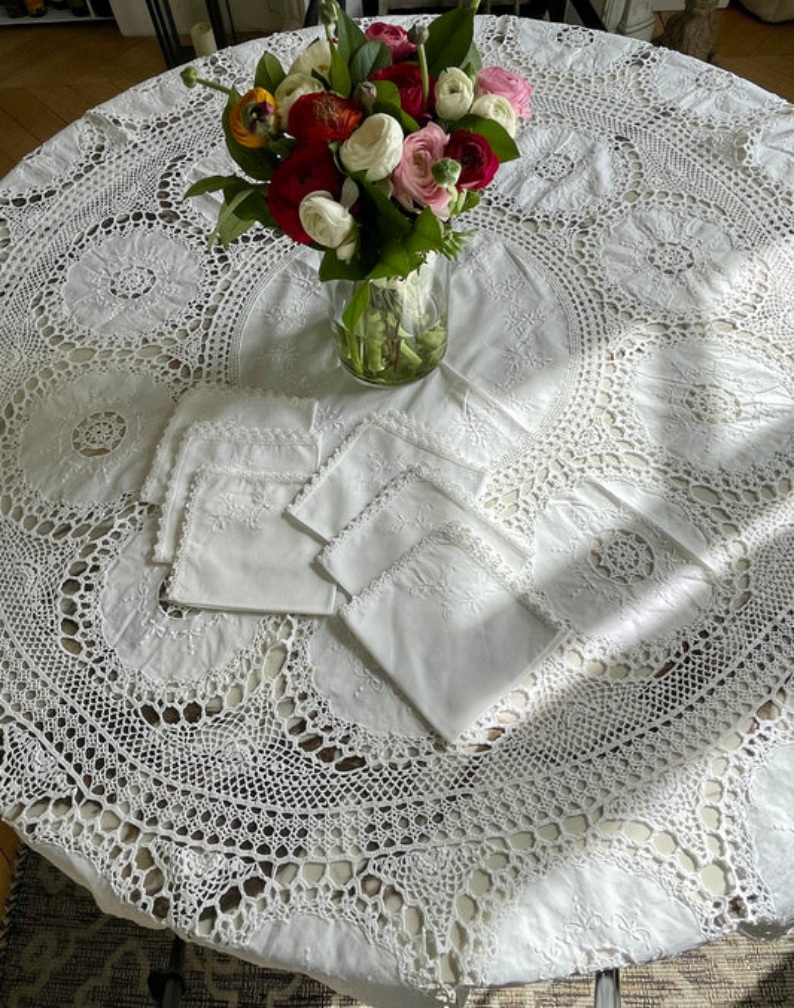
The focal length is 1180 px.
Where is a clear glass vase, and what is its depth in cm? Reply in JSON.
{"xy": [395, 325], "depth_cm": 143.4}
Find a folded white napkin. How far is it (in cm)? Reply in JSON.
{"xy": [449, 627], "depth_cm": 131.6}
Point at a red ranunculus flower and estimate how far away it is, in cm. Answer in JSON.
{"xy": [300, 185], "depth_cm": 121.0}
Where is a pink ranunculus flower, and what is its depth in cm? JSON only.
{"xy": [422, 171], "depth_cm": 120.3}
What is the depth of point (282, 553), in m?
1.38
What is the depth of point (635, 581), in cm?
134.7
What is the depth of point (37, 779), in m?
1.27
